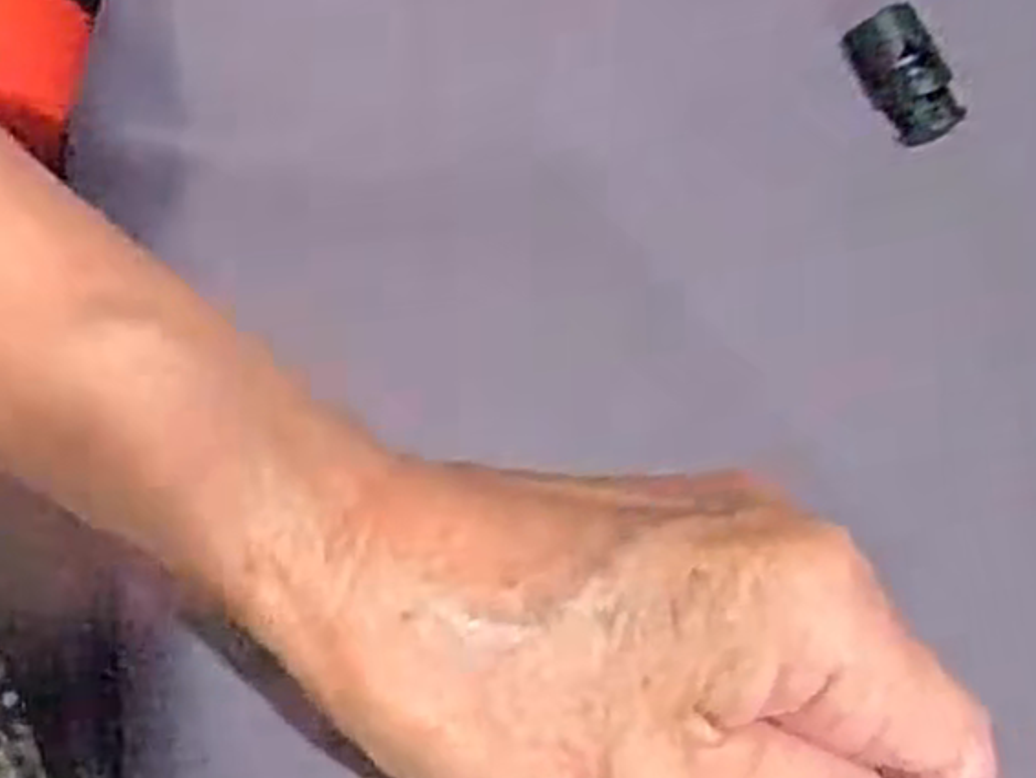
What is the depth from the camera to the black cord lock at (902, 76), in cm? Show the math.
Edge pixels: (869, 16), (940, 140)
True size across the line of sight ≈ 2.9 cm
Size in pixels = √((940 − 869)² + (140 − 16)²) = 143 px
Focal length ≈ 1430 px
Distance = focal length × true size ÷ size in pixels = 1430 × 2.9 ÷ 143 = 29.0 cm
